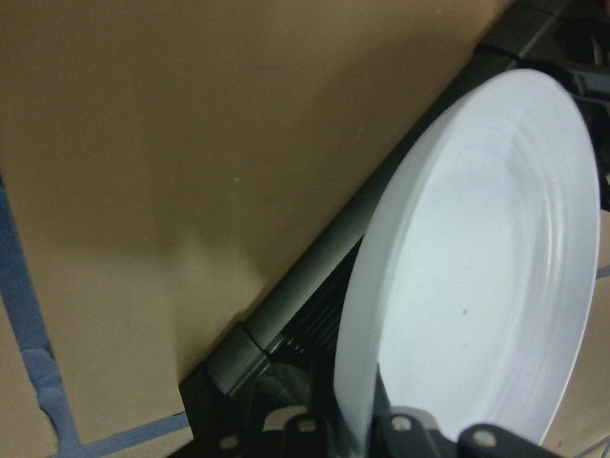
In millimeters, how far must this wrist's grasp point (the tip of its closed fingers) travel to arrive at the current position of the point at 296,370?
34

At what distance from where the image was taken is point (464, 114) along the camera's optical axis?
0.15 meters

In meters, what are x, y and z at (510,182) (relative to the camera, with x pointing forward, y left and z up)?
(0.206, -0.095, 0.022)

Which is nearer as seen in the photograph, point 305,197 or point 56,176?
point 56,176

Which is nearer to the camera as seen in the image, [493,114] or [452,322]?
[493,114]

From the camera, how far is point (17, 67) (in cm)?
12.6

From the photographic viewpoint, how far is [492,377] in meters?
0.24

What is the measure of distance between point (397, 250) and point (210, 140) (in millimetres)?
79

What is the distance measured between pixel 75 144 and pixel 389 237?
0.10m

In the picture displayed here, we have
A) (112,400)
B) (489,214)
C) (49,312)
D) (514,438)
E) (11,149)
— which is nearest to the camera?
(514,438)

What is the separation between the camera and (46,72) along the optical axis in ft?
0.42

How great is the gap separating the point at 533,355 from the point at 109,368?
214 millimetres

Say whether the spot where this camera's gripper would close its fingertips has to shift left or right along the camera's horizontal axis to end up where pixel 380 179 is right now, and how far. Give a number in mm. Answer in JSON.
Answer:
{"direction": "right", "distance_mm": 20}

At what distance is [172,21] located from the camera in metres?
0.14

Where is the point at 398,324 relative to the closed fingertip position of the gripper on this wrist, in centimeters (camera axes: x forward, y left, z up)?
(3.2, -2.7, 1.7)

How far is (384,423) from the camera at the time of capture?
112 millimetres

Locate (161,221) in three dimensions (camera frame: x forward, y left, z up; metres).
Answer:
(0.162, 0.054, 0.003)

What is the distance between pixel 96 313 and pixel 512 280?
0.20 meters

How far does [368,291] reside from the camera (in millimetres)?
126

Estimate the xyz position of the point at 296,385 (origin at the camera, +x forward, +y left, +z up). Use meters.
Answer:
(0.188, 0.005, -0.066)

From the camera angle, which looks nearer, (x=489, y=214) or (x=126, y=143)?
(x=126, y=143)

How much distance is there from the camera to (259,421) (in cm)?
17.9

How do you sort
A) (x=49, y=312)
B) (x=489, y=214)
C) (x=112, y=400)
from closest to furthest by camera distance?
1. (x=49, y=312)
2. (x=112, y=400)
3. (x=489, y=214)

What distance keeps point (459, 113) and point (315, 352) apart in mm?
115

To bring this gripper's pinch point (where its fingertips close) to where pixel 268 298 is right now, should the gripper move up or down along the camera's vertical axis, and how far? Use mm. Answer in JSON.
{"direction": "up", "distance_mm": 28}

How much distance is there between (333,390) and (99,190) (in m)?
0.10

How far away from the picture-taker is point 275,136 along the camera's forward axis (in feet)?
0.56
